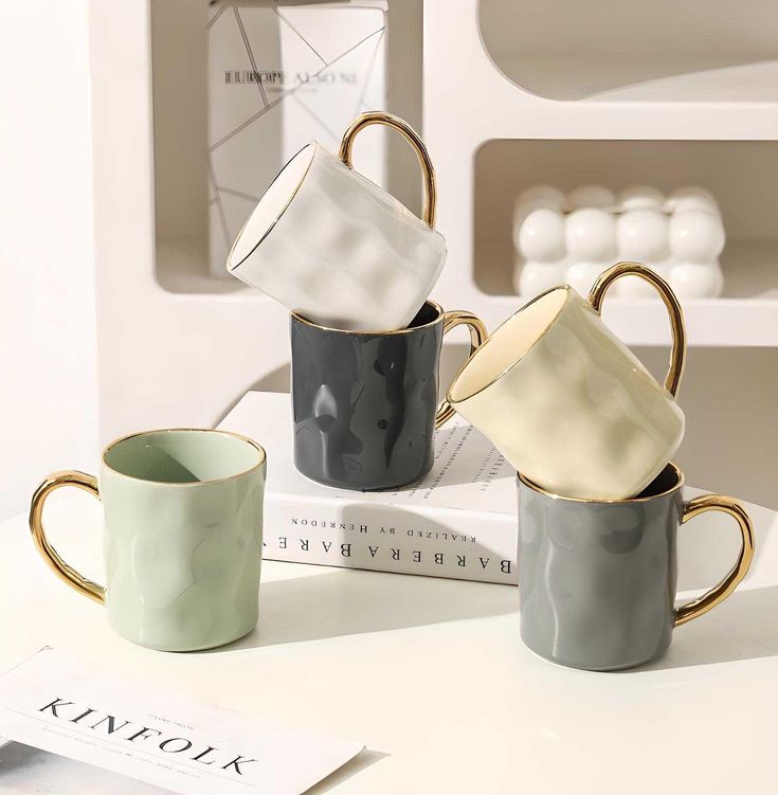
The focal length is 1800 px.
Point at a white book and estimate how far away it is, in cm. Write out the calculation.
Location: (389, 521)
Edges: (219, 426), (516, 534)
Apparent size = sqrt((516 - 219)**2 + (534 - 426)**2) = 316 px
Physical size ~ 17.7 cm
Distance from the camera = focal length * physical size / apparent size = 1800 * 17.7 / 316 = 100.8 cm
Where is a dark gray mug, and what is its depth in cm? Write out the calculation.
Location: (611, 572)
Edges: (522, 612), (746, 515)
Apparent size = sqrt((746 - 522)**2 + (612 - 515)**2) = 244 px
Physical size ~ 12.0 cm
Distance from the camera = focal length * physical size / apparent size = 1800 * 12.0 / 244 = 88.5 cm
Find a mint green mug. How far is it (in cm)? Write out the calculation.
Location: (174, 537)
Edges: (163, 431), (182, 649)
Apparent size = sqrt((182 - 163)**2 + (649 - 431)**2) = 219 px
Physical size ~ 11.0 cm
Distance from the camera = focal length * physical size / apparent size = 1800 * 11.0 / 219 = 90.4 cm
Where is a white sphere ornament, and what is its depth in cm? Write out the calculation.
Location: (643, 249)
Edges: (636, 297), (648, 210)
Apparent size = sqrt((648 - 636)**2 + (297 - 210)**2) = 88 px
Physical size ~ 6.3 cm
Distance from the camera = focal length * physical size / apparent size = 1800 * 6.3 / 88 = 128.9 cm
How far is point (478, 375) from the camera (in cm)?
90.1
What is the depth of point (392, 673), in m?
0.90
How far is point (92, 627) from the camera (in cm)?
94.4
